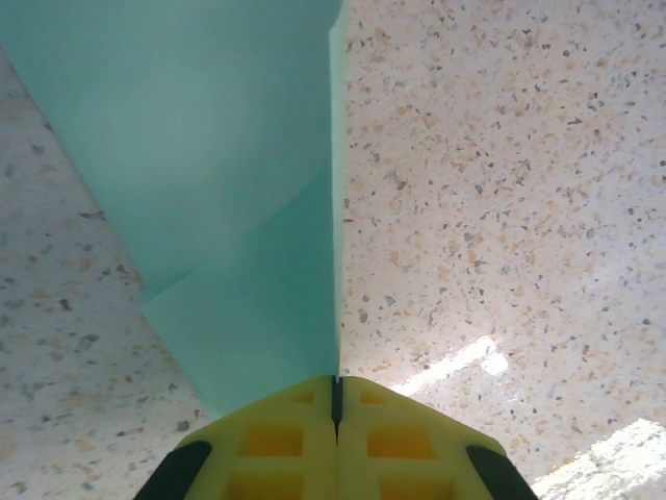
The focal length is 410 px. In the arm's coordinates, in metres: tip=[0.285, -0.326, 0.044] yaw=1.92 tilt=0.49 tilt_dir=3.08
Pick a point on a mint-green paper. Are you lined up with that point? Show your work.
Mint-green paper: at (195, 111)
Going straight down, the gripper lands at: (316, 355)
Offset right in the image ~ -0.036 m
Offset up in the image ~ 0.073 m
Image right, in the arm's axes = (cos(yaw), sin(yaw)) = (cos(1.92), sin(1.92)) = (-0.342, 0.940)
Image up, in the arm's axes = (-sin(yaw), cos(yaw)) = (-0.940, -0.342)
Move = offset right * image right + offset up * image up = -0.036 * (-0.342, 0.940) + 0.073 * (-0.940, -0.342) = (-0.056, -0.059) m
New position = tip + move = (0.285, -0.326) + (-0.056, -0.059) = (0.229, -0.385) m
Distance to move = sqrt((-0.056)**2 + (-0.059)**2) = 0.081 m
Lined up (within 0.02 m)? 0.081 >= 0.02, so no
